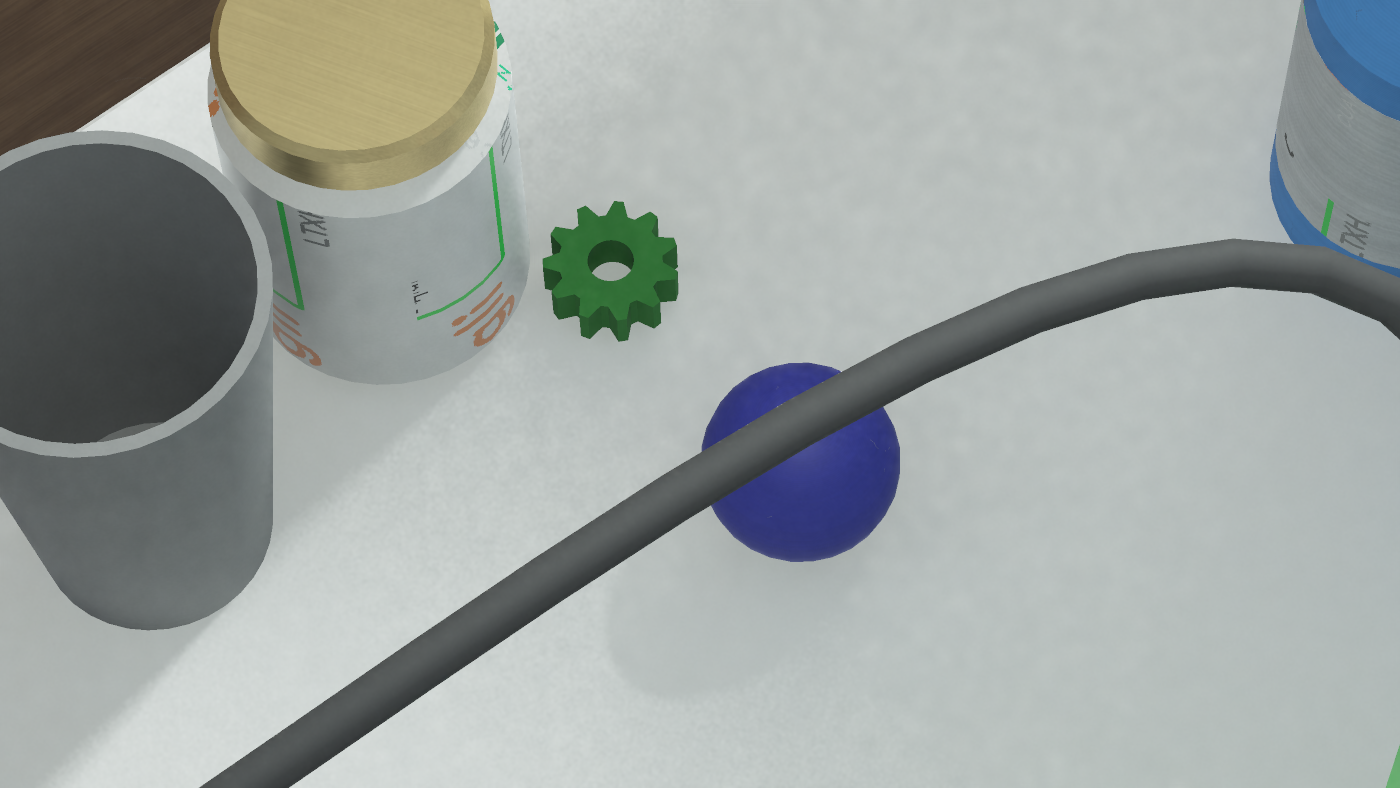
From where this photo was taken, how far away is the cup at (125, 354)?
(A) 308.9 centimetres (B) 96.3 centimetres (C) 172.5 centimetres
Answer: (B) 96.3 centimetres
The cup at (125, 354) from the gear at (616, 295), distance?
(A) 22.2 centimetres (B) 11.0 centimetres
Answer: (B) 11.0 centimetres
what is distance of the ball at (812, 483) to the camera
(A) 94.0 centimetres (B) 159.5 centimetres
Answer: (A) 94.0 centimetres
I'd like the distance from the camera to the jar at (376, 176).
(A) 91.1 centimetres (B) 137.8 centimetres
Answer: (A) 91.1 centimetres
